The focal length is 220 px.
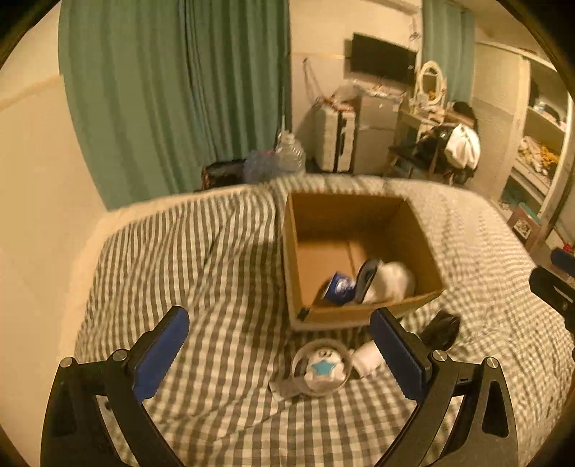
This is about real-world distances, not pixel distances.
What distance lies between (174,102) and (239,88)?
73.3 cm

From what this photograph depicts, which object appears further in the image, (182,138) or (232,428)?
(182,138)

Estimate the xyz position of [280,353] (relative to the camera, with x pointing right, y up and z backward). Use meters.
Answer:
(0.002, -0.153, -0.290)

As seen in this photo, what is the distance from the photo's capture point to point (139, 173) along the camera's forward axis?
92.9cm

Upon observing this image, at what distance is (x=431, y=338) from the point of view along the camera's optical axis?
10.86 inches

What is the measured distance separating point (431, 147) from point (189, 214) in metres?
1.62

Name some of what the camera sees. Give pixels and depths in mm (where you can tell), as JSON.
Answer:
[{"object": "cluttered desk", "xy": [431, 140], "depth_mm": 1167}, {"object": "checked bedcover", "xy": [216, 259], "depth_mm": 386}, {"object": "white sock", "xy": [392, 282], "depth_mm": 291}, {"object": "suitcase", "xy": [334, 140], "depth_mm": 1684}, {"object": "water jug", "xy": [291, 155]}, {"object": "open cardboard box", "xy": [359, 216], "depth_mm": 379}]

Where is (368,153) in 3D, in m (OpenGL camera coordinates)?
(0.822, 0.859, -1.802)

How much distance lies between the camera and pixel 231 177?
1.85 meters

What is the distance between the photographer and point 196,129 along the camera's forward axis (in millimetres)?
1763

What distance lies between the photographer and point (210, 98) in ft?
5.58

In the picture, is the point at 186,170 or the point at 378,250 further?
the point at 186,170

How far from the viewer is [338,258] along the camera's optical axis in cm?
38.9

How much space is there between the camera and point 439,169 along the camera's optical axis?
1169mm

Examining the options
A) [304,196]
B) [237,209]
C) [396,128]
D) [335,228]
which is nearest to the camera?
[304,196]

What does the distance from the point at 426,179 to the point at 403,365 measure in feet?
5.48

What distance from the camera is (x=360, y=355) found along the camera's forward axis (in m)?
0.27

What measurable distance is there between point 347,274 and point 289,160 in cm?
138.0
